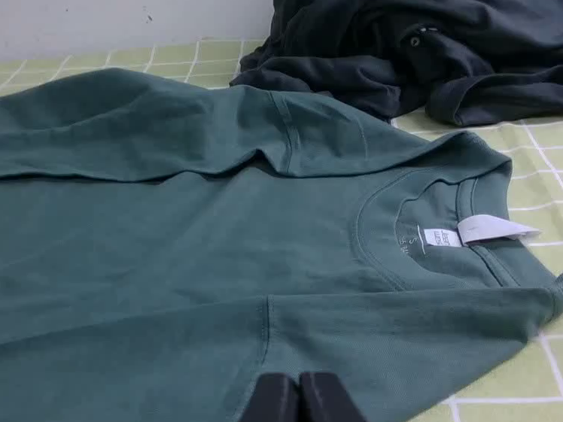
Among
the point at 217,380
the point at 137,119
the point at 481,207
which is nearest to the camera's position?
the point at 217,380

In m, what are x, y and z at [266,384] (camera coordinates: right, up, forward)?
(-0.002, -0.028, 0.108)

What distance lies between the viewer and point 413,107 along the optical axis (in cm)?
55.4

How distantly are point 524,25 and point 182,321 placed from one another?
37.1 cm

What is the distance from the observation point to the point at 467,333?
0.33 metres

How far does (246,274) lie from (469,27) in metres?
0.28

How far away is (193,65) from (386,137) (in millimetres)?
276

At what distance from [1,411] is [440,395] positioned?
201 millimetres

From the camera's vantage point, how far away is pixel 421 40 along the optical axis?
52.8cm

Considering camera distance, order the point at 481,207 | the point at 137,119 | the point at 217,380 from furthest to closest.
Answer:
the point at 137,119
the point at 481,207
the point at 217,380

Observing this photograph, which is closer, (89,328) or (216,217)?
(89,328)

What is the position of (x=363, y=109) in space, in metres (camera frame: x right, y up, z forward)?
(0.064, 0.079, 0.538)

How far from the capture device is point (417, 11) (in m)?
0.53

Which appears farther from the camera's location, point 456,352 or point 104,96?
point 104,96

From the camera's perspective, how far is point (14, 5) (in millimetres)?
737

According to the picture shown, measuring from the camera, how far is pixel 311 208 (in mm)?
436

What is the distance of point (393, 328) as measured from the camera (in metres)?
0.33

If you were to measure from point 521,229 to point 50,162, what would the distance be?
324 millimetres

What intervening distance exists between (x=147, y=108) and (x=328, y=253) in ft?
0.63

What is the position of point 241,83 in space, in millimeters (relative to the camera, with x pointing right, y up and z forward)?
(-33, 104, 566)

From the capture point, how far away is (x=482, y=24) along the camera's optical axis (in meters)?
0.53

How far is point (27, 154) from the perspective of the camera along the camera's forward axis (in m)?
0.50

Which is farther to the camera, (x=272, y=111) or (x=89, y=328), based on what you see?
(x=272, y=111)
